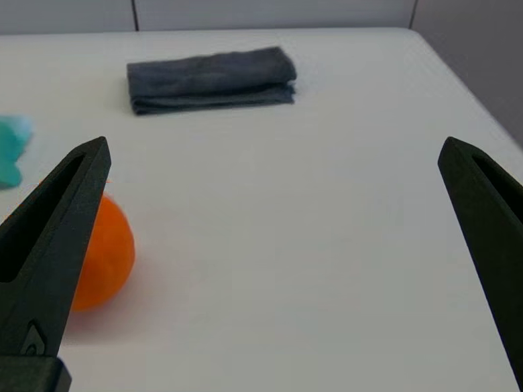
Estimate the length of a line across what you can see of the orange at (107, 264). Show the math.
True size ≈ 5.6 cm
Endpoints: (96, 306), (122, 211)
Apparent size = √((122 - 96)² + (306 - 211)²) = 98 px
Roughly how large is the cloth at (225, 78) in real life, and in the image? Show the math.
True size ≈ 17.7 cm
Endpoints: (129, 87), (296, 73)
Apparent size = √((296 - 129)² + (87 - 73)²) = 168 px
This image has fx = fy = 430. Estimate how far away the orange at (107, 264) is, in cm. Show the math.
Depth = focal length · true size / apparent size = 430 · 5.6 / 98 = 24.6 cm
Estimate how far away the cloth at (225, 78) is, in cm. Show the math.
Depth = focal length · true size / apparent size = 430 · 17.7 / 168 = 45.3 cm
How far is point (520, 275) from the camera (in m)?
0.09
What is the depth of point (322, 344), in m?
0.25
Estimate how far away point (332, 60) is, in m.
0.55
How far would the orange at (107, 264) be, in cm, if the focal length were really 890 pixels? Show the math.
Depth = focal length · true size / apparent size = 890 · 5.6 / 98 = 50.9 cm
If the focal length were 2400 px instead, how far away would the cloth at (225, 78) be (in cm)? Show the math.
Depth = focal length · true size / apparent size = 2400 · 17.7 / 168 = 252.9 cm
